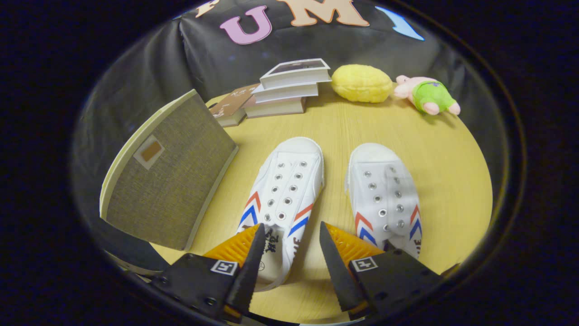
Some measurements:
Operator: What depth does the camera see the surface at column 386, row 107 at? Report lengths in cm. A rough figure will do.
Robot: 30 centimeters
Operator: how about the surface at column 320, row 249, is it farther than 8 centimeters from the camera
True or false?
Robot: True
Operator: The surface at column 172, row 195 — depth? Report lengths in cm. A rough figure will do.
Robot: 16 centimeters
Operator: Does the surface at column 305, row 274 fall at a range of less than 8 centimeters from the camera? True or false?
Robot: False
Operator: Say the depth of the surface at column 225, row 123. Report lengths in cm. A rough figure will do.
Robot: 36 centimeters
